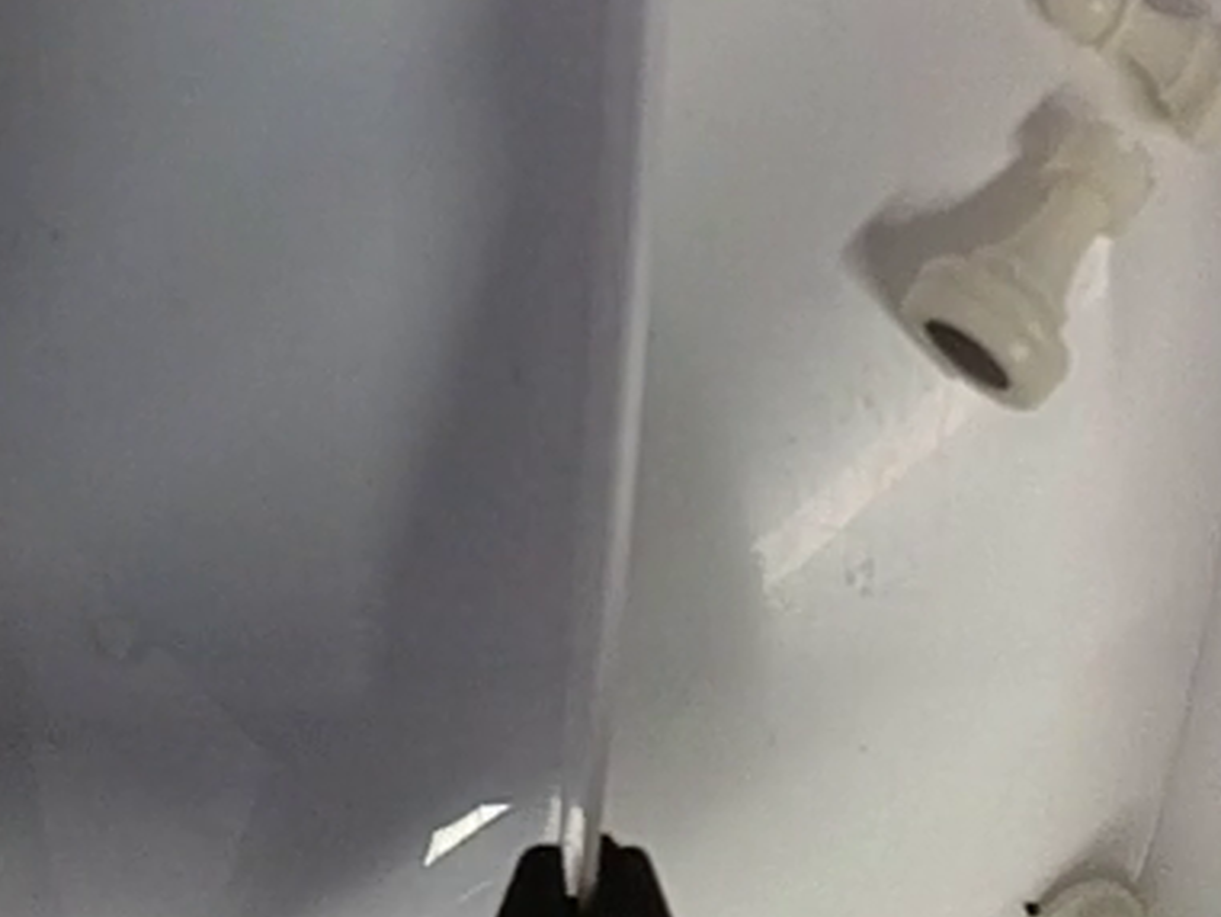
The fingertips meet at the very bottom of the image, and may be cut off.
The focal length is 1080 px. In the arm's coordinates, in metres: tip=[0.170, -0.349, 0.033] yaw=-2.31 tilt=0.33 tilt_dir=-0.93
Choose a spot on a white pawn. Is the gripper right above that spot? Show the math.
White pawn: pixel (1209, 72)
Where the gripper would land: (575, 811)
Offset right in the picture ≈ 0.065 m
Offset up in the picture ≈ 0.080 m
Picture right, in the arm's axes = (cos(yaw), sin(yaw)) = (cos(-2.31), sin(-2.31)) = (-0.674, -0.739)
Picture up, in the arm's axes = (-sin(yaw), cos(yaw)) = (0.739, -0.674)
Move = offset right · picture right + offset up · picture up = 0.065 · (-0.674, -0.739) + 0.080 · (0.739, -0.674) = (0.015, -0.102) m
Target = tip + move = (0.170, -0.349) + (0.015, -0.102) = (0.185, -0.451) m
Length of the move = √(0.015² + (-0.102)²) = 0.103 m
Lined up (within 0.02 m)? 0.103 ≥ 0.02, so no
